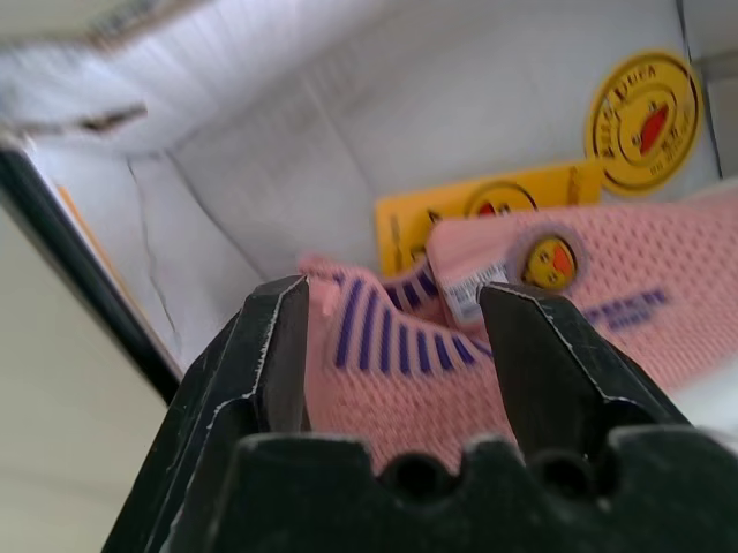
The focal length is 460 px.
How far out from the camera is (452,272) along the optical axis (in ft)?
0.43

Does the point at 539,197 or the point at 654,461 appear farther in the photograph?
the point at 539,197

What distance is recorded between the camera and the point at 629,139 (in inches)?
5.97

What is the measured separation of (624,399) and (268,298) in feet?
0.19

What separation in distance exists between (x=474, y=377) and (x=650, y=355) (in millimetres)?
49

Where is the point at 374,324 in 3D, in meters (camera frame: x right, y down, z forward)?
(0.003, 0.013, 0.120)

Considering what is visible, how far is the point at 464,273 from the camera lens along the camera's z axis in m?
0.13

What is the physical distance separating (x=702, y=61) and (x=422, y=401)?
145mm

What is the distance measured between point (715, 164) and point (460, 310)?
0.11 metres

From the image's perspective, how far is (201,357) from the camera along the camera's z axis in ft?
0.23

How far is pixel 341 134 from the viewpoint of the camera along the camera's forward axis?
0.442 feet

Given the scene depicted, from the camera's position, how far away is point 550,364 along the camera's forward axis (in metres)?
0.07

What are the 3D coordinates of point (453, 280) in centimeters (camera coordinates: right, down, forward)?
(2.6, 0.1, 13.1)

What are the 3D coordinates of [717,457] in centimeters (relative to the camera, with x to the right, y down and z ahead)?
(4.3, 2.2, 5.5)

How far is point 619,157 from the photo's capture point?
0.499 ft

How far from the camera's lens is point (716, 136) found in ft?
0.51

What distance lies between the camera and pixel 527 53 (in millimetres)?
137

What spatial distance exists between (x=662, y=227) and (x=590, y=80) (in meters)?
0.05

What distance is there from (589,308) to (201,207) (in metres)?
0.11

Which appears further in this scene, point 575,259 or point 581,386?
point 575,259
